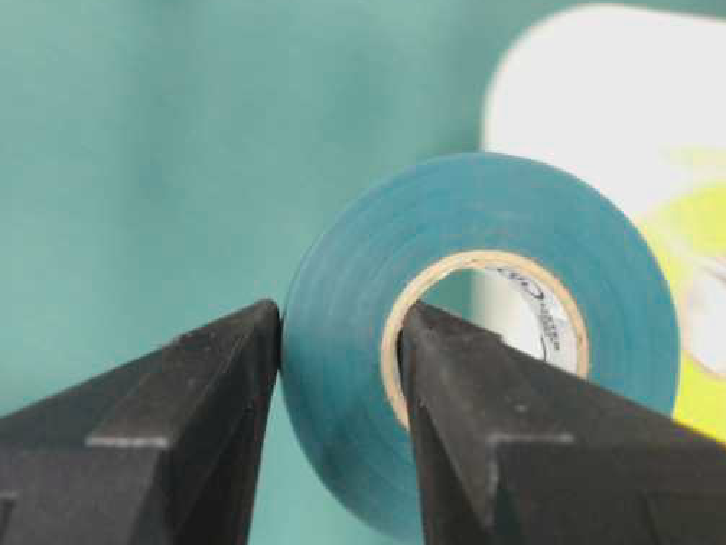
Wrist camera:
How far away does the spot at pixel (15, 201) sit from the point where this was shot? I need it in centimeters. 22.8
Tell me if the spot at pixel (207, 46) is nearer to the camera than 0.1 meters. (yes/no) no
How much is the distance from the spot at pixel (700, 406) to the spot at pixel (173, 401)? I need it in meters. 0.177
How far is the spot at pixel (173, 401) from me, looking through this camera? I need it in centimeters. 10.1
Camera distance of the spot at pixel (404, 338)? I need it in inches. 5.9
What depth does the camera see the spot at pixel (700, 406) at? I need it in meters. 0.241
